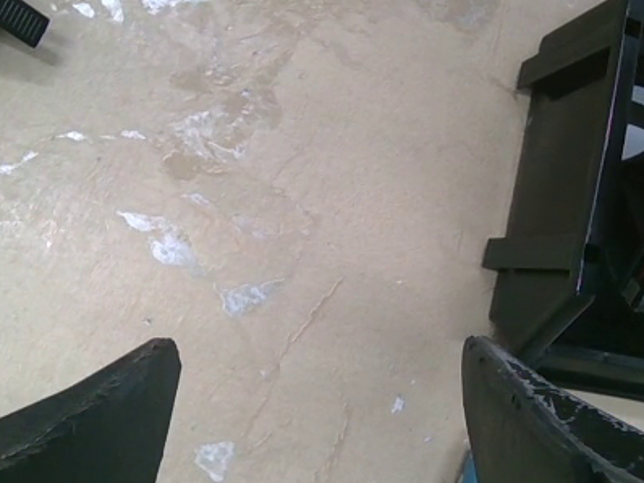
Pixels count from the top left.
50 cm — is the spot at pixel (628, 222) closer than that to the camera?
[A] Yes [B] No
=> [A]
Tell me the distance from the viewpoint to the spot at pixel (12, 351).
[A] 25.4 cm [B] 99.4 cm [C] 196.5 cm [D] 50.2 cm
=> [A]
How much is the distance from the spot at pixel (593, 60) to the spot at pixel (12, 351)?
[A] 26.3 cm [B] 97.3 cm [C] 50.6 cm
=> [A]
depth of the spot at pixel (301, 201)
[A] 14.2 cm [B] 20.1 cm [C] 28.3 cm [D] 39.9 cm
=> [C]
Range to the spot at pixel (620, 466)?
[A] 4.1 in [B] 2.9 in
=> [B]
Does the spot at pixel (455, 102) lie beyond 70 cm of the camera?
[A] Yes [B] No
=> [B]
